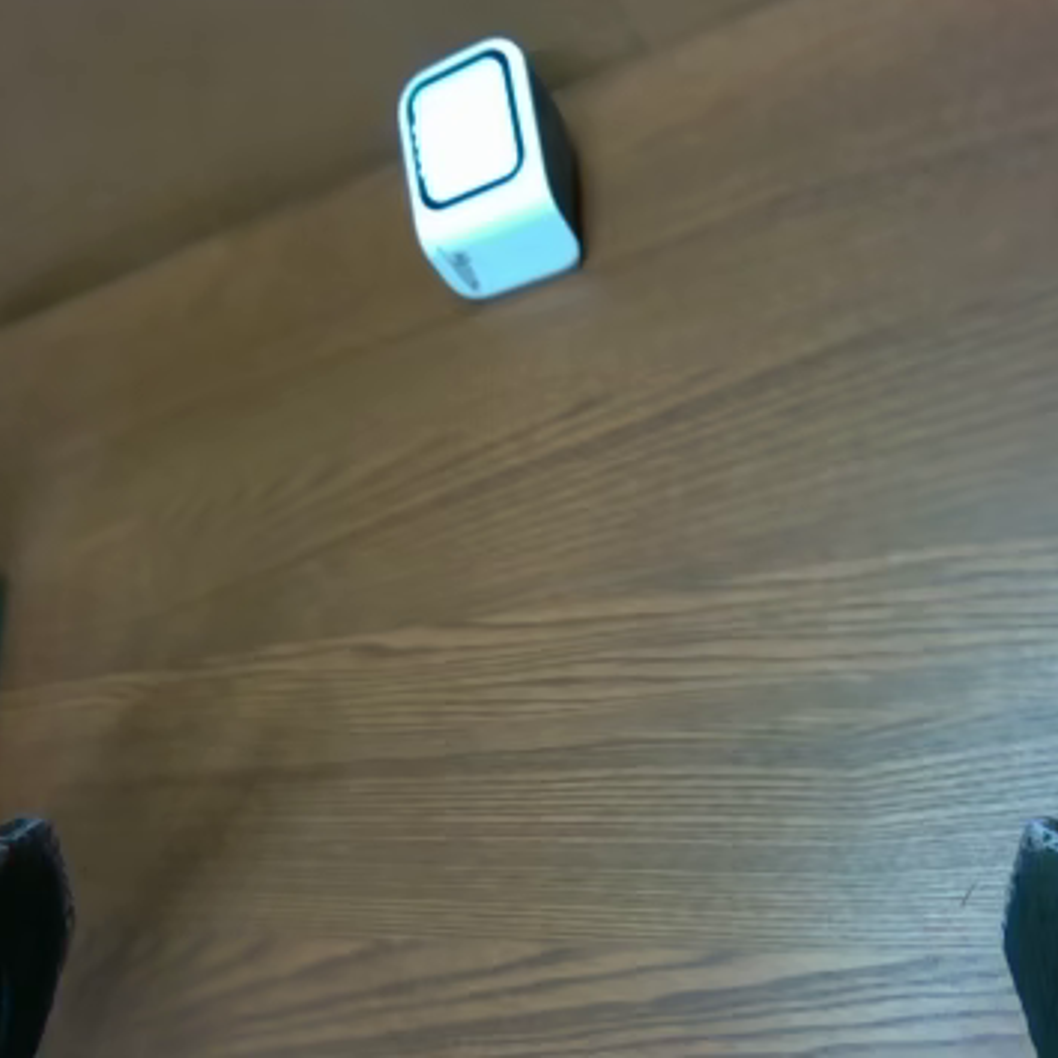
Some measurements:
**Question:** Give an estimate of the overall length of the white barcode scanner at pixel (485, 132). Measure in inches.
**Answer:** 5.5 inches.

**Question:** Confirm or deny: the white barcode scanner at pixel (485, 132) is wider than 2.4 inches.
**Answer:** yes

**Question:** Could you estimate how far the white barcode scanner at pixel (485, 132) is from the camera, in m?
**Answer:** Around 0.567 metres.

